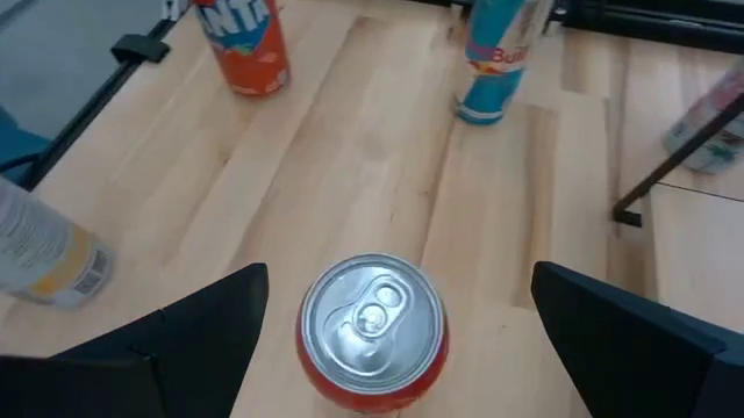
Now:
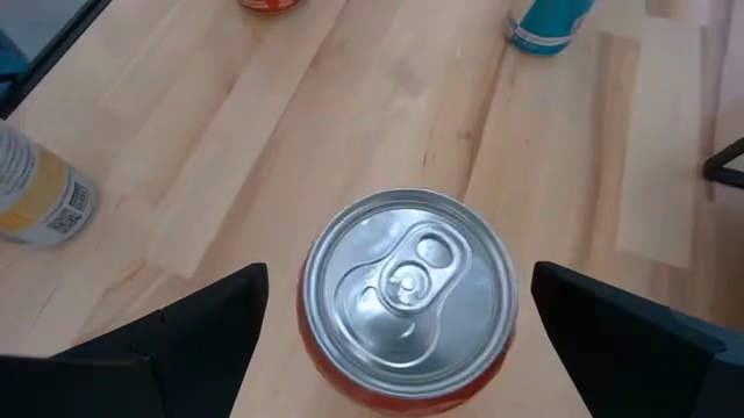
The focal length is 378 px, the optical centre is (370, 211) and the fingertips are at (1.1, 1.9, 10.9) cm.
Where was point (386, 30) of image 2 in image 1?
[356, 108]
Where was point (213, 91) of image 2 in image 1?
[210, 165]
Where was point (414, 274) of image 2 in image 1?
[376, 312]
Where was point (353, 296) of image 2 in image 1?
[335, 329]
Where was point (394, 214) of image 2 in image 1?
[362, 270]
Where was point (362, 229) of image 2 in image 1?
[340, 282]
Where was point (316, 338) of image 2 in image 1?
[311, 358]
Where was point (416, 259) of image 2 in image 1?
[377, 301]
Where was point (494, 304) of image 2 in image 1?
[430, 329]
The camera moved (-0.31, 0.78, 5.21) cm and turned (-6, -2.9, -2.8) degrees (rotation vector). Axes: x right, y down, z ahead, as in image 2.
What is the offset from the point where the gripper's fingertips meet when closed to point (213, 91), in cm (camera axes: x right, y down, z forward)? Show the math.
In image 1: (210, 165)
Lens distortion: small
Corrected for the turn = (210, 165) rotated by (6, 2.9, 2.8) degrees = (233, 118)
Parallax in y = 118 - 91 = 27 px
Pixels from centre = 118 - 211 = -93 px
Depth = (focal length * move down - pixels from centre * move ahead) / parallax = (378 * 0.78 - (-93) * 5.21) / 27 = (294.84 - (-484.53)) / 27 = 779.37 / 27 = 28.9 cm
Right of the camera ~ -12.1 cm
Down from the camera ~ -9.3 cm
Offset = (right, down, depth) - fingertips = (-12.1, -9.3, 28.9) - (1.1, 1.9, 10.9) = (-13.2, -11.2, 18.0) cm
Between the fingers? no
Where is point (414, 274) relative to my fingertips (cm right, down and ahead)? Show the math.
In image 1: (376, 312)
Lens distortion: small
Corrected for the turn = (376, 312) rotated by (6, 2.9, 2.8) degrees = (391, 271)
Parallax in x = 391 - 414 = -23 px
Pixels from centre = 391 - 370 = 21 px
Depth = (focal length * move right - pixels from centre * move ahead) / parallax = (378 * (-0.31) - 21 * 5.21) / (-23) = (-117.18 - 109.41) / (-23) = -226.59 / (-23) = 9.9 cm
Right of the camera = (x - centre x) * depth / focal length = (414 - 370) * 9.9 / 378 = 1.2 cm
Down from the camera = (y - centre y) * depth / focal length = (274 - 211) * 9.9 / 378 = 1.7 cm
Offset = (right, down, depth) - fingertips = (1.2, 1.7, 9.9) - (1.1, 1.9, 10.9) = (0.1, -0.2, -1.0) cm
Between the fingers? yes
